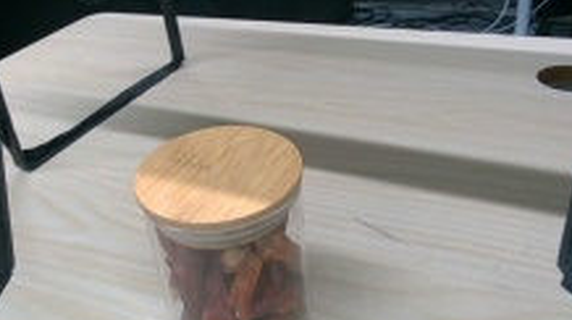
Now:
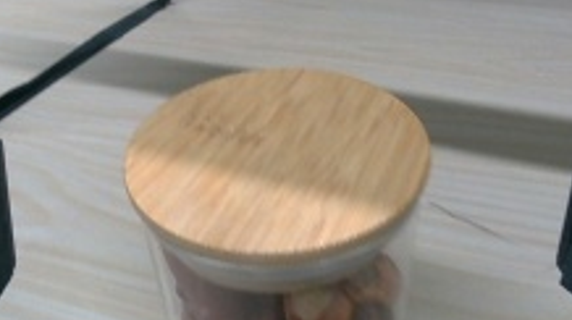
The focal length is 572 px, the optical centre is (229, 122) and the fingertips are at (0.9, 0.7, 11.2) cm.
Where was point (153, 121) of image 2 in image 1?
[152, 157]
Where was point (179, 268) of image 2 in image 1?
[165, 241]
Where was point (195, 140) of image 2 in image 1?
[174, 168]
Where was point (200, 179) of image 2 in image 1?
[174, 188]
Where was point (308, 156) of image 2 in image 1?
[234, 176]
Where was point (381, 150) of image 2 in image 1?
[275, 172]
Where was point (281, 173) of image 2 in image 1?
[218, 185]
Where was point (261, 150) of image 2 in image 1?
[209, 173]
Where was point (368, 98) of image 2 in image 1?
[276, 144]
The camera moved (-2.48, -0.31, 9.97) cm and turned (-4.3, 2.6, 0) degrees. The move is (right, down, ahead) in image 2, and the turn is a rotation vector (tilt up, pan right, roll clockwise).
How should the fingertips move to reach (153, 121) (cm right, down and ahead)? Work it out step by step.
Match in image 1: (152, 157)
Lens distortion: small
Without the rotation = (152, 157) rotated by (4.3, -2.6, 0) degrees = (126, 114)
Shift in x = 126 - 153 = -27 px
Pixels from centre = 126 - 229 = -103 px
Depth = (focal length * move right - pixels from centre * move ahead) / shift = (572 * (-2.48) - (-103) * 9.97) / (-27) = (-1418.56 - (-1026.91)) / (-27) = -391.65 / (-27) = 14.5 cm
Right of the camera = (x - centre x) * depth / focal length = (153 - 229) * 14.5 / 572 = -1.9 cm
Down from the camera = (y - centre y) * depth / focal length = (121 - 122) * 14.5 / 572 = 0.0 cm
Offset = (right, down, depth) - fingertips = (-1.9, 0.0, 14.5) - (0.9, 0.7, 11.2) = (-2.8, -0.7, 3.3) cm
Between the fingers? no
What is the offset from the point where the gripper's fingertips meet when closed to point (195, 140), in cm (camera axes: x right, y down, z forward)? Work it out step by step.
Match in image 1: (174, 168)
Lens distortion: small
Without the rotation = (174, 168) rotated by (4.3, -2.6, 0) degrees = (148, 125)
Shift in x = 148 - 195 = -47 px
Pixels from centre = 148 - 229 = -81 px
Depth = (focal length * move right - pixels from centre * move ahead) / shift = (572 * (-2.48) - (-81) * 9.97) / (-47) = (-1418.56 - (-807.57)) / (-47) = -610.99 / (-47) = 13.0 cm
Right of the camera = (x - centre x) * depth / focal length = (195 - 229) * 13.0 / 572 = -0.8 cm
Down from the camera = (y - centre y) * depth / focal length = (140 - 122) * 13.0 / 572 = 0.4 cm
Offset = (right, down, depth) - fingertips = (-0.8, 0.4, 13.0) - (0.9, 0.7, 11.2) = (-1.7, -0.3, 1.8) cm
Between the fingers? no
